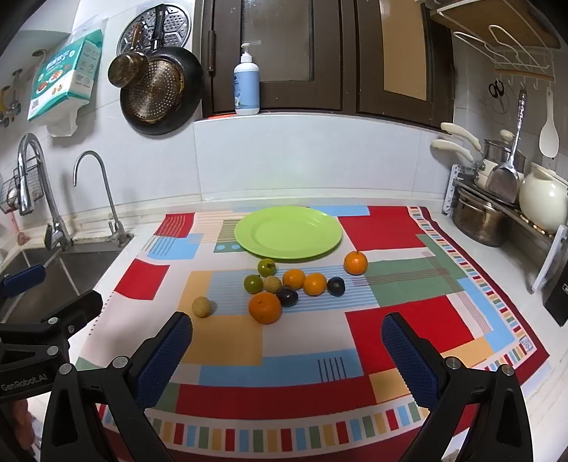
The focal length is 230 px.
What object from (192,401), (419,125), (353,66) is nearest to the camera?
(192,401)

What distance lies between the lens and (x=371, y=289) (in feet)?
1.08

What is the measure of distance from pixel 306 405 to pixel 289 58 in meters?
0.69

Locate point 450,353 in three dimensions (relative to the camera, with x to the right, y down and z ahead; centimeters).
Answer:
(21.8, 15.5, 20.8)

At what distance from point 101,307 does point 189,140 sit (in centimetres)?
47.2

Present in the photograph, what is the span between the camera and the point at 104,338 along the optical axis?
8.91 inches

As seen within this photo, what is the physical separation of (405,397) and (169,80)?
0.67 m

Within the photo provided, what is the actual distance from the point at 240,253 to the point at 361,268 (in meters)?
0.22

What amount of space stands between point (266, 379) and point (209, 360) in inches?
2.81

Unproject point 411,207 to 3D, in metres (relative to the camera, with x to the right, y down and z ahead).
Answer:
(0.360, -0.070, 0.578)

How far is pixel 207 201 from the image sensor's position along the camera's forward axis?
55.5 cm

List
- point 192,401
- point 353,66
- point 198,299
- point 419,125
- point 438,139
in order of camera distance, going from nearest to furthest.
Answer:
point 192,401
point 198,299
point 353,66
point 438,139
point 419,125

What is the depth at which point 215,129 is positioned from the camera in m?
0.48

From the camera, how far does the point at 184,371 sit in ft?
0.69

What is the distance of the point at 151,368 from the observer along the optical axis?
6.1cm

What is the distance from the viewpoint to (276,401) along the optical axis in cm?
18.5

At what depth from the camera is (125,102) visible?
0.38m

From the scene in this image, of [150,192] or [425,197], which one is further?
[425,197]

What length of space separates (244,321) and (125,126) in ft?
1.82

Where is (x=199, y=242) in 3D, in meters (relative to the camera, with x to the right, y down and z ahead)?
(-0.179, 0.022, 0.464)

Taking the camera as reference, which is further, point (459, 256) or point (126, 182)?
point (126, 182)

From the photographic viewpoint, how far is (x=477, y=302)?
0.28 m

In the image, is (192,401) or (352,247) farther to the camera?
(352,247)
